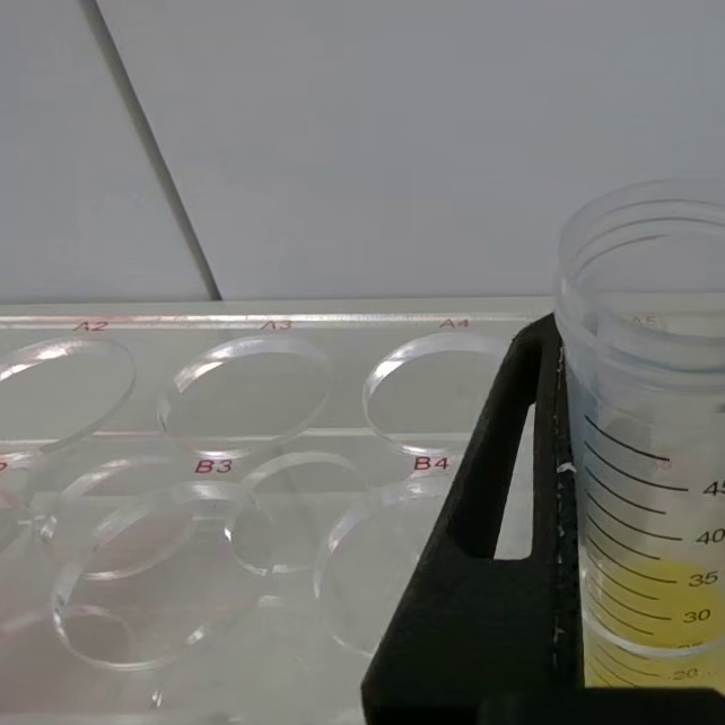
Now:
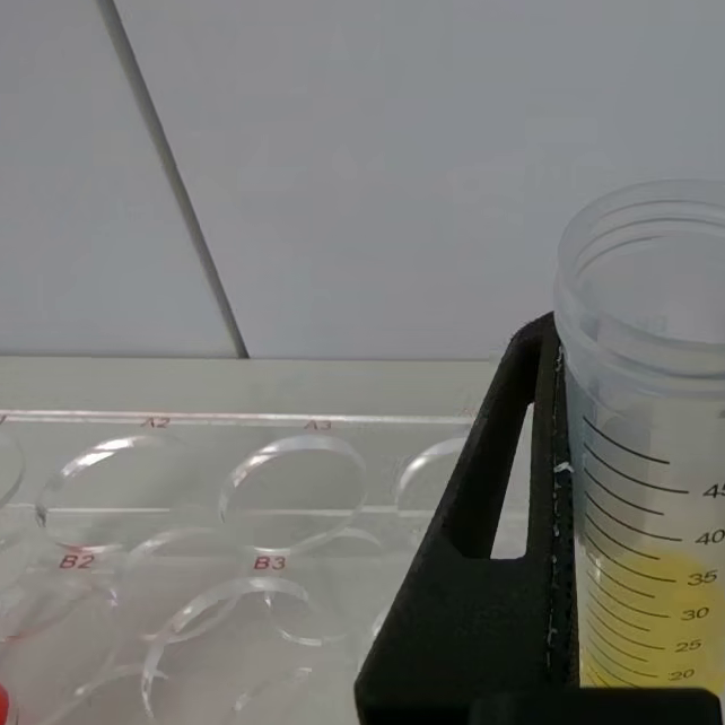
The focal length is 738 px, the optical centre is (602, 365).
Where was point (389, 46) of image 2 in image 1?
out of view
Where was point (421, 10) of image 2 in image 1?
out of view
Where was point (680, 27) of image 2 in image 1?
out of view
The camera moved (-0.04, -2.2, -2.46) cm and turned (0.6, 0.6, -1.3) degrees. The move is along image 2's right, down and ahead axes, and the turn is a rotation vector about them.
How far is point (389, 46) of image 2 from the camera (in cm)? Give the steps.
Same point in image 1: out of view, so can't triangulate
Depth: about 21.3 cm
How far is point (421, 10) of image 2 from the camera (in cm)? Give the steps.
Same point in image 1: out of view, so can't triangulate
Depth: about 20.6 cm
